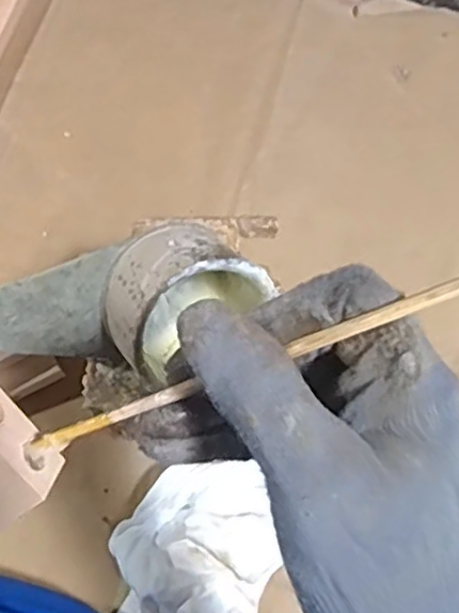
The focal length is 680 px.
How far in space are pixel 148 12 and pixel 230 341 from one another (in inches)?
20.64

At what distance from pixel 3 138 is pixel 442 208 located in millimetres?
375

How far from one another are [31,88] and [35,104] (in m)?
0.017

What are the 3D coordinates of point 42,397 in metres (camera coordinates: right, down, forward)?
(-0.142, 0.070, 0.505)

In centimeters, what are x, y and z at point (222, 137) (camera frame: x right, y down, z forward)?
(-0.7, -14.2, 58.4)

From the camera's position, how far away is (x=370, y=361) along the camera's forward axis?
0.608 feet

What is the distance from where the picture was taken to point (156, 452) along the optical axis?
0.216 meters

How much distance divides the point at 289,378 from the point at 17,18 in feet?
1.808

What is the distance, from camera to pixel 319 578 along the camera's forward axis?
0.173m

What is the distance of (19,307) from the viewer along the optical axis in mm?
342

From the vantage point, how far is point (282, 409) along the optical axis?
0.178m

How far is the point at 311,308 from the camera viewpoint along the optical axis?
0.633 ft

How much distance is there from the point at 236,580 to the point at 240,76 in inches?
16.27

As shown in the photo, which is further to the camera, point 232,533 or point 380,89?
point 380,89

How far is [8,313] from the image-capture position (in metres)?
0.340

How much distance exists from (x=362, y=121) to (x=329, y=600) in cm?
48.9

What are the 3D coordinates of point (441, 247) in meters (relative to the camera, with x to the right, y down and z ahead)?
(0.170, -0.047, 0.561)

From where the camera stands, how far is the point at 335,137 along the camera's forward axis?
590mm

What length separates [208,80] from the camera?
601 millimetres
